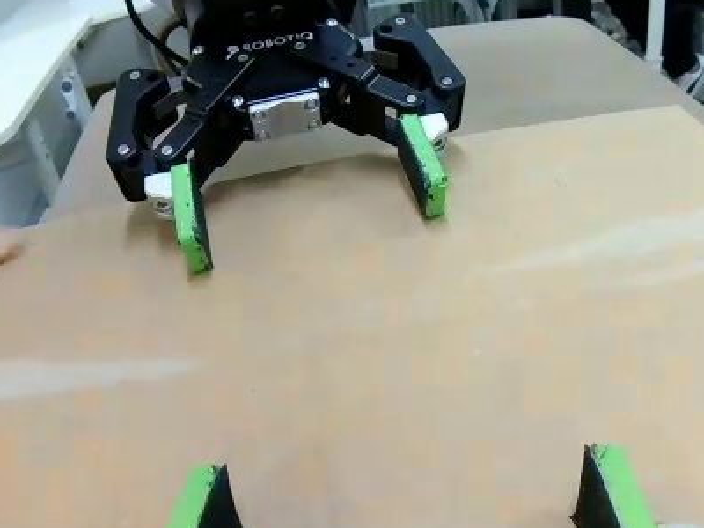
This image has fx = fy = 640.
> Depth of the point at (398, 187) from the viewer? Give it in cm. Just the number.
26.6
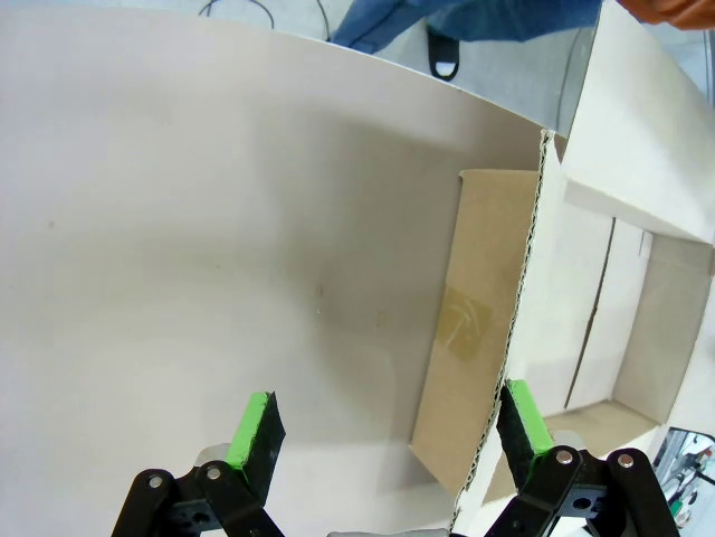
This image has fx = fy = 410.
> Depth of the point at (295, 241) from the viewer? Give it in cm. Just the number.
27.3
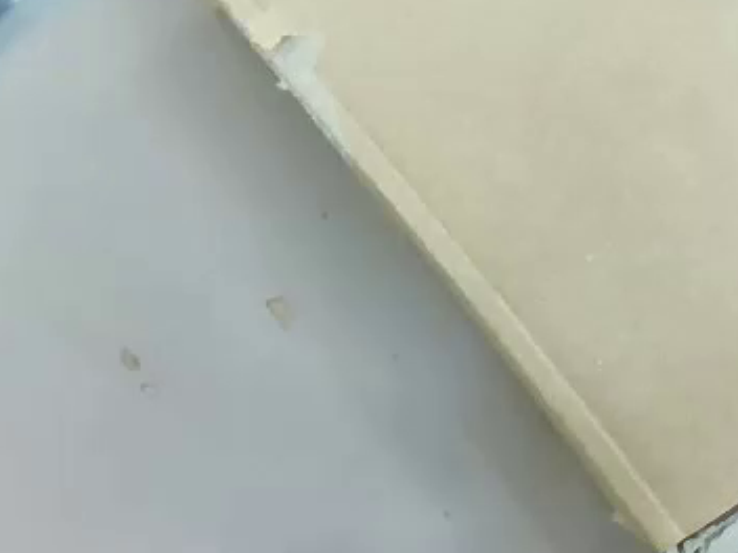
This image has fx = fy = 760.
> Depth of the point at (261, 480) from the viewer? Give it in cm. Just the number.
24.7
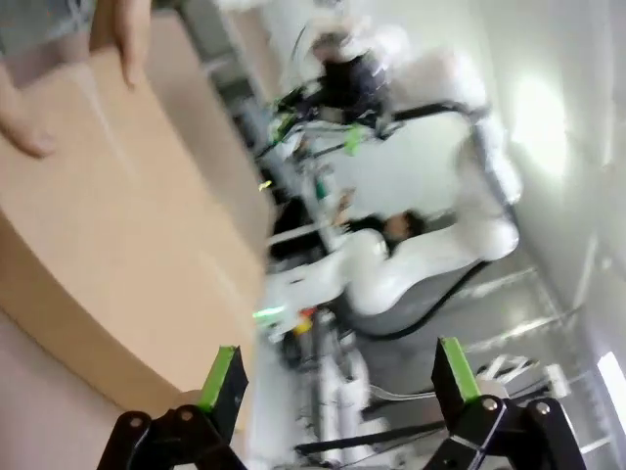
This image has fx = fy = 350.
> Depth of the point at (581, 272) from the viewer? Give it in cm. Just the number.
211.6
